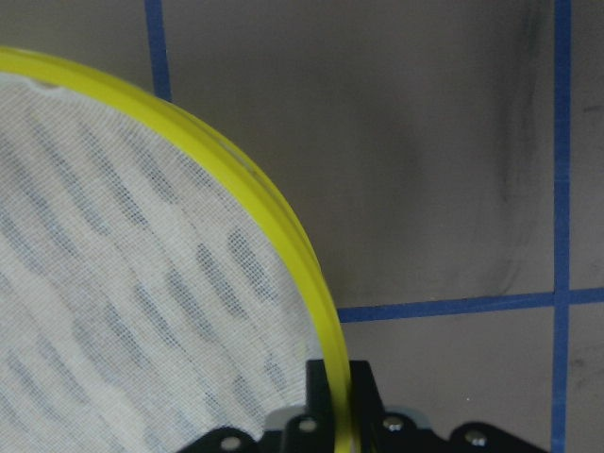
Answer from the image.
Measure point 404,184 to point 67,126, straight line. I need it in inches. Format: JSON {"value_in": 7.3}
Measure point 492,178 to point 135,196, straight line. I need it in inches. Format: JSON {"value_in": 8.2}
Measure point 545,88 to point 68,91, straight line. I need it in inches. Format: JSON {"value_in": 10.1}
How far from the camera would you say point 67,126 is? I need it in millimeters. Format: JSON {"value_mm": 161}
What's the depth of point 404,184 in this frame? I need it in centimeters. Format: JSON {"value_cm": 27.2}
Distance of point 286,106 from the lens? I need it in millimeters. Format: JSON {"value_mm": 264}
